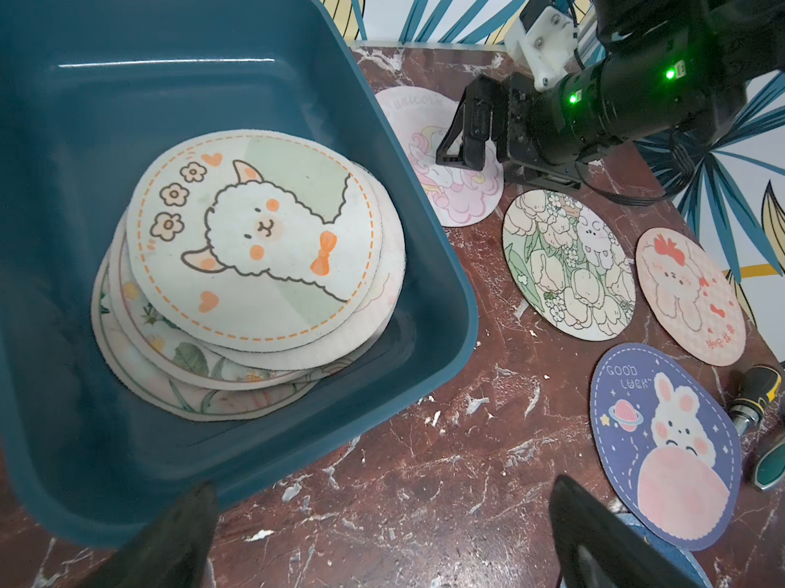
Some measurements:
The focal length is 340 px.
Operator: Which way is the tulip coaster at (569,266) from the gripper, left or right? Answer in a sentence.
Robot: The tulip coaster at (569,266) is positioned to the gripper's right.
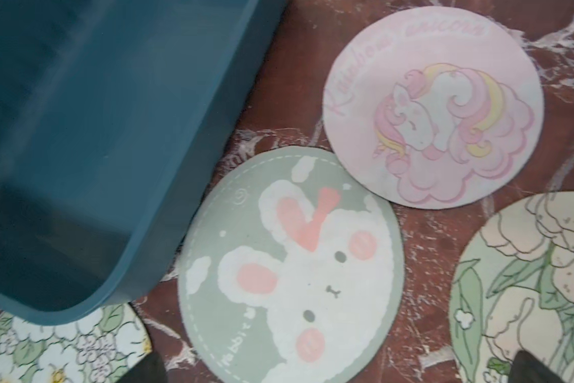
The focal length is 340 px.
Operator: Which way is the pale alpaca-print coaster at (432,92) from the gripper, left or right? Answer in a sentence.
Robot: The pale alpaca-print coaster at (432,92) is positioned to the gripper's right.
